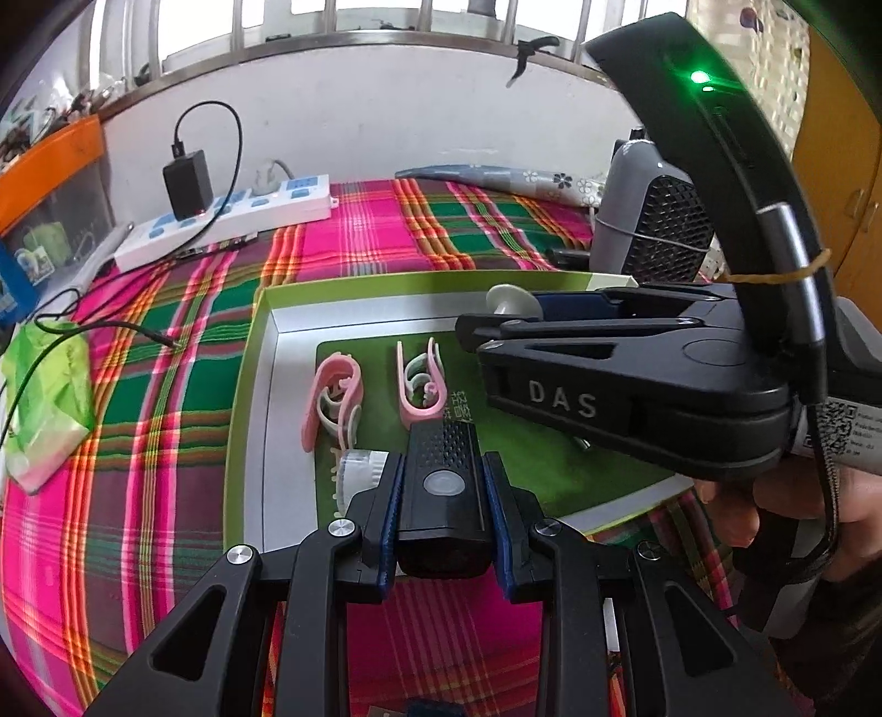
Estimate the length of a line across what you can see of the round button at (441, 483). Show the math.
Real span ~ 1.2 cm
Endpoints: (424, 483), (464, 483)
Span in the image = 464 - 424 = 40 px
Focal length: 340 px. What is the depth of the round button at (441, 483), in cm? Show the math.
Depth = focal length * real span / span in the image = 340 * 1.2 / 40 = 10.2 cm
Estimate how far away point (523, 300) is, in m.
0.17
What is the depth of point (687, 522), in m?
0.13
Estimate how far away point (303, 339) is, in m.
0.18
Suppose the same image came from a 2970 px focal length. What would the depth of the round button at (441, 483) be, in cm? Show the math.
Depth = focal length * real span / span in the image = 2970 * 1.2 / 40 = 89.1 cm
